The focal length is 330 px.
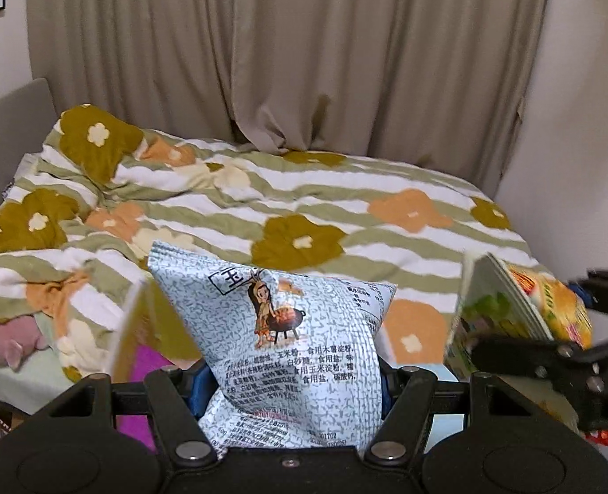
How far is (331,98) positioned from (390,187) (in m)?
0.419

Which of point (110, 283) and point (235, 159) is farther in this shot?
point (235, 159)

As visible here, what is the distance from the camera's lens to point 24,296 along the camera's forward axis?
551mm

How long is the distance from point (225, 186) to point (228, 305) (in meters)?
0.943

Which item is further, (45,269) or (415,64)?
(415,64)

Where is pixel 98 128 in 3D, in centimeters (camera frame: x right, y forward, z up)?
(-66.3, 89.1, 40.4)

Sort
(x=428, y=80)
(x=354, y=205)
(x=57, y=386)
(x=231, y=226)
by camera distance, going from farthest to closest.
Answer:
(x=428, y=80), (x=354, y=205), (x=231, y=226), (x=57, y=386)

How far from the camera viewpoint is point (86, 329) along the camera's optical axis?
0.551m

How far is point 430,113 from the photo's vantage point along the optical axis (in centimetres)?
127.2

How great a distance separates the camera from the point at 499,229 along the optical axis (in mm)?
1056

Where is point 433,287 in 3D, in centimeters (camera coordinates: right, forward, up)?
(34.1, 82.4, -10.1)

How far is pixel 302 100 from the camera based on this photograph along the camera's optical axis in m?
1.213

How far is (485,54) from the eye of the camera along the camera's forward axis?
3.500 feet

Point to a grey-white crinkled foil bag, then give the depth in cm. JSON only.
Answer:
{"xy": [292, 344], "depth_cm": 10.6}

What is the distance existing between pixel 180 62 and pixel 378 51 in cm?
79.0

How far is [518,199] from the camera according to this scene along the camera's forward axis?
1224mm

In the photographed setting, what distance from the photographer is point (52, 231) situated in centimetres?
72.2

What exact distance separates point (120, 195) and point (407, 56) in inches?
46.53
